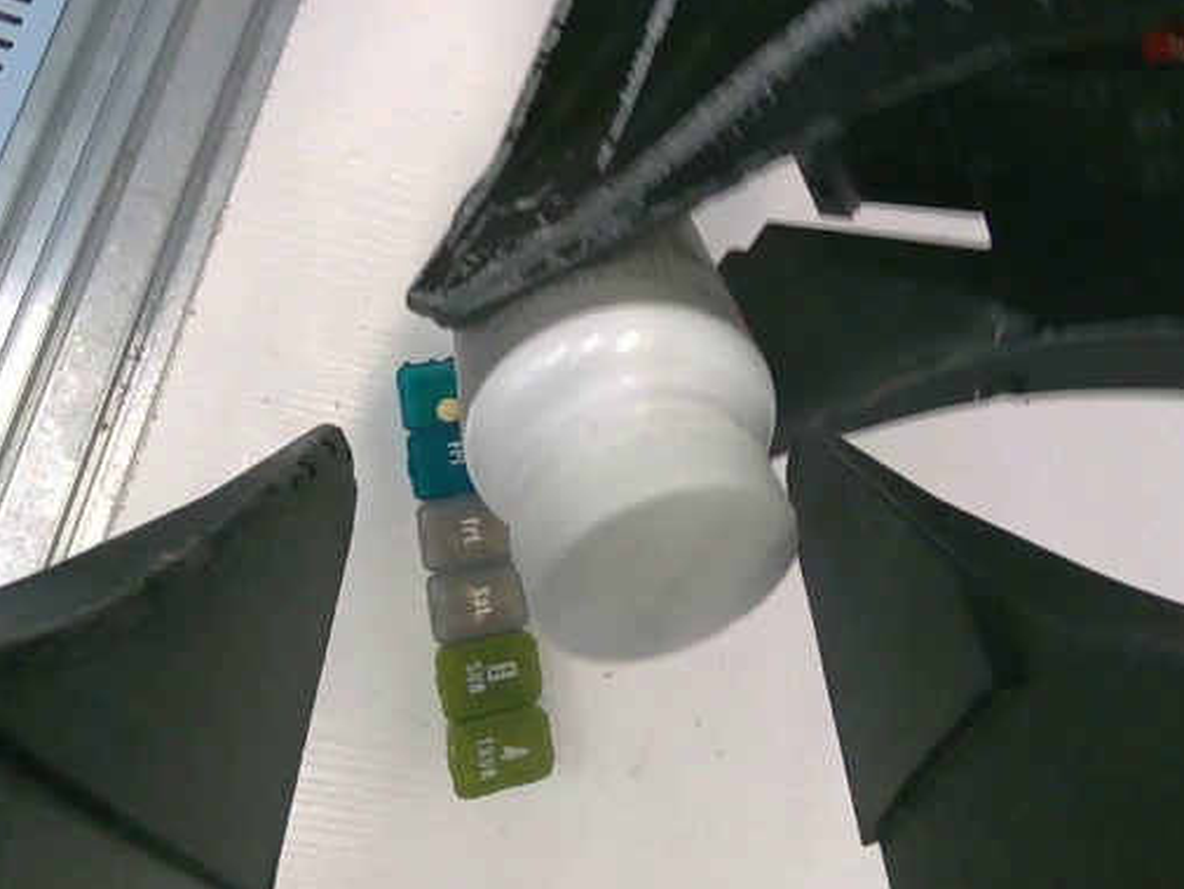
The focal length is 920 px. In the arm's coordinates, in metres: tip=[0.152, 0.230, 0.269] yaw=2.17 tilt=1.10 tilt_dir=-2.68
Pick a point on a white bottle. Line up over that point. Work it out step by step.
White bottle: pixel (617, 397)
Where the gripper would land: (573, 447)
Error right in the picture: about 0.000 m
Error up in the picture: about 0.005 m
Picture right, in the arm's axes = (cos(yaw), sin(yaw)) = (cos(2.17), sin(2.17)) = (-0.564, 0.826)
Picture up, in the arm's axes = (-sin(yaw), cos(yaw)) = (-0.826, -0.564)
Move = error right * picture right + error up * picture up = 0.000 * (-0.564, 0.826) + 0.005 * (-0.826, -0.564) = (-0.004, -0.003) m
Target = tip + move = (0.152, 0.230) + (-0.004, -0.003) = (0.148, 0.227) m
Distance to move = sqrt((-0.004)^2 + (-0.003)^2) = 0.005 m
Lined up before the move (within 0.02 m)? 0.005 < 0.02, so yes
